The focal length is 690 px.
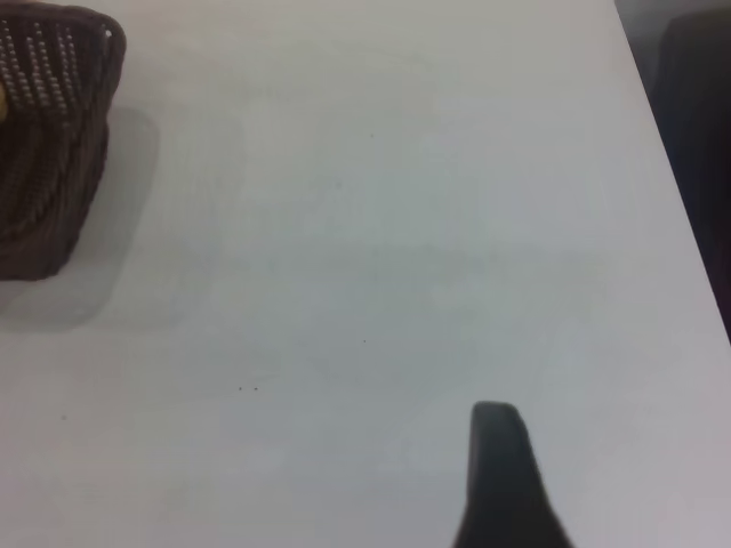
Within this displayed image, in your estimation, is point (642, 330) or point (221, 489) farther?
point (642, 330)

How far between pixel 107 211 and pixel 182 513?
9.02 inches

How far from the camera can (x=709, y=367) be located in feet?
1.583

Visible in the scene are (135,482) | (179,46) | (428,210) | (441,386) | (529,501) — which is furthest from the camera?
(179,46)

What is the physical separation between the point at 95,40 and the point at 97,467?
0.923ft

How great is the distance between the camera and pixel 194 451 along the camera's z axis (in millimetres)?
429

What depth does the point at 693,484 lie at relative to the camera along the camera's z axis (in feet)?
1.443

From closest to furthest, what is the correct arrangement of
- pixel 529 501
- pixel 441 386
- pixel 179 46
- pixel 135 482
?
1. pixel 529 501
2. pixel 135 482
3. pixel 441 386
4. pixel 179 46

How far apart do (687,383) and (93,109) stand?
42.6cm

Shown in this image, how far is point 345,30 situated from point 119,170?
0.243m

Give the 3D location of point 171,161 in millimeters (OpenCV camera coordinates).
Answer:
(-145, -92, 542)

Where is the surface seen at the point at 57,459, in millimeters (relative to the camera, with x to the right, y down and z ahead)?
(-181, 108, 421)

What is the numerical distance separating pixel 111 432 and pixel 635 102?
0.498 m

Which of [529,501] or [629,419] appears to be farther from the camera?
[629,419]

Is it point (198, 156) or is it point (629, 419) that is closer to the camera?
point (629, 419)

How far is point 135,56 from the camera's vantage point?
0.597m

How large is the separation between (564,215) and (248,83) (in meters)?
0.282

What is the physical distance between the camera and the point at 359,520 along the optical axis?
1.361 ft

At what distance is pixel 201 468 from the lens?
1.391 ft

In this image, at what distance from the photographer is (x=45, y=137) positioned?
1.695 ft

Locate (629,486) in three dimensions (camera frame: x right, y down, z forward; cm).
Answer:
(16.8, 12.9, 43.6)

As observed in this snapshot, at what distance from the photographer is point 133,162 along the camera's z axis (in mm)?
539

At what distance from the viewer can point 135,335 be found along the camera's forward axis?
466 millimetres
